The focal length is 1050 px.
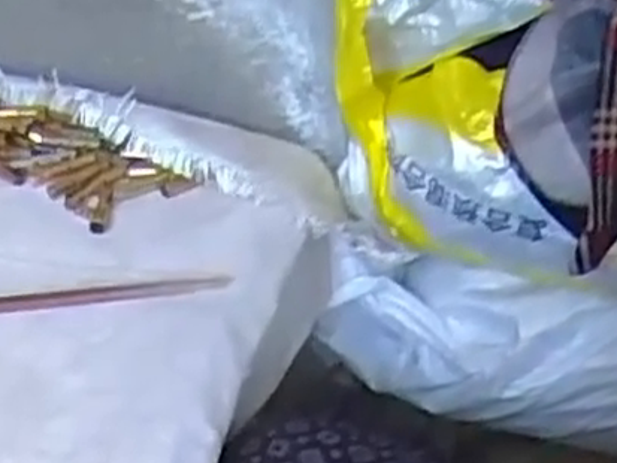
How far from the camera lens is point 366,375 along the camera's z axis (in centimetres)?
72.1

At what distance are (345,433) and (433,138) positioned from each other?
0.194 meters

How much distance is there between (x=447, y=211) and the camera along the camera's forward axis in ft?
2.001

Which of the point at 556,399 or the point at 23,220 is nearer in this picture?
the point at 23,220

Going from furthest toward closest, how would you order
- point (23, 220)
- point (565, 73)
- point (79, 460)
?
point (23, 220) > point (565, 73) > point (79, 460)

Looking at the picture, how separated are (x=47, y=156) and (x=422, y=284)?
9.97 inches

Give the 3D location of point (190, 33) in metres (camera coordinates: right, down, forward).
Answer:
(-0.069, -0.116, 0.615)

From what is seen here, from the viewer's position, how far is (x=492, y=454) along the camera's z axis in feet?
2.383

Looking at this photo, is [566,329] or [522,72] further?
[566,329]

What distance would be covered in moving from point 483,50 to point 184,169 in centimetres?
18.1

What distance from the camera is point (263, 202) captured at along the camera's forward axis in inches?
22.77

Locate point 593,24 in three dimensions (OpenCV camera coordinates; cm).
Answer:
(15.7, -11.4, 56.7)

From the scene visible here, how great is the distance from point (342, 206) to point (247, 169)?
0.277 feet

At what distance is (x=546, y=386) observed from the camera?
25.94 inches

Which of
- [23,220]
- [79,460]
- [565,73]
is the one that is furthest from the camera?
[23,220]

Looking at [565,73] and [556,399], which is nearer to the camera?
[565,73]

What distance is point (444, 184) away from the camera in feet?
1.970

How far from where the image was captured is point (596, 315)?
2.121 ft

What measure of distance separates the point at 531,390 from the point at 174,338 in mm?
258

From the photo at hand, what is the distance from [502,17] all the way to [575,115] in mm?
66

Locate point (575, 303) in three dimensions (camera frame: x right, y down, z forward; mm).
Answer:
(166, 45, 647)

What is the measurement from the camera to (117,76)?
2.090 feet

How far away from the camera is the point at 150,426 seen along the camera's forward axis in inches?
18.74
